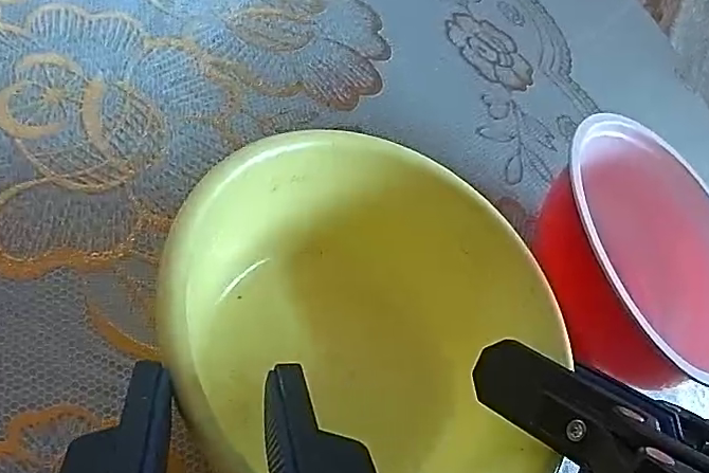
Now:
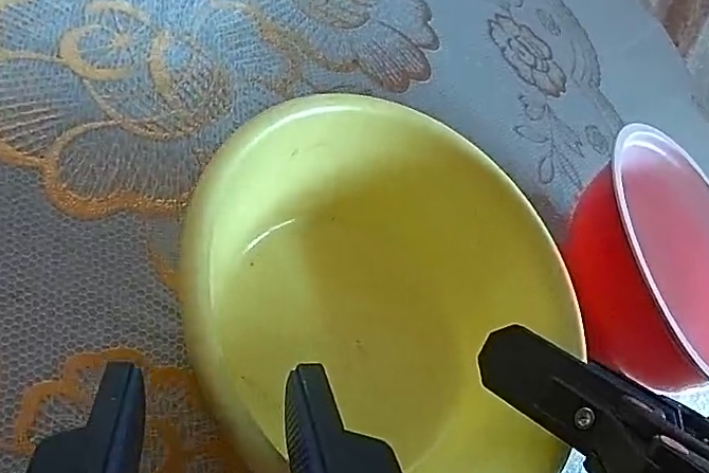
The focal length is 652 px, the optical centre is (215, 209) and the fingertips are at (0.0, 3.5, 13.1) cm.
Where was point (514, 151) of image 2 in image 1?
[477, 155]
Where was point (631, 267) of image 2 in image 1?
[595, 268]
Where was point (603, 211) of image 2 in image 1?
[566, 210]
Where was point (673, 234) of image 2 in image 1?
[648, 224]
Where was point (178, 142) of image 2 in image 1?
[112, 192]
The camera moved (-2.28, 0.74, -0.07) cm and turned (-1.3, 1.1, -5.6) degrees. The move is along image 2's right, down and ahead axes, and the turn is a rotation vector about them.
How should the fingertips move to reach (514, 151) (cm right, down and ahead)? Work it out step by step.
Same point in image 1: (477, 155)
Lens distortion: too large to triangulate
Depth ≈ 26.7 cm
Right of the camera ≈ 13.3 cm
Down from the camera ≈ -2.6 cm
From the fingertips = (right, down, depth) − fingertips = (13.3, -2.6, 26.7) − (0.0, 3.5, 13.1) = (13.3, -6.1, 13.6) cm
Between the fingers? no
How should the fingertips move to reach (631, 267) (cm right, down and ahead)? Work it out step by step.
Same point in image 1: (595, 268)
Lens distortion: too large to triangulate
Depth ≈ 18.3 cm
Right of the camera ≈ 13.8 cm
Down from the camera ≈ 1.9 cm
From the fingertips = (right, down, depth) − fingertips = (13.8, 1.9, 18.3) − (0.0, 3.5, 13.1) = (13.8, -1.6, 5.2) cm
Between the fingers? no
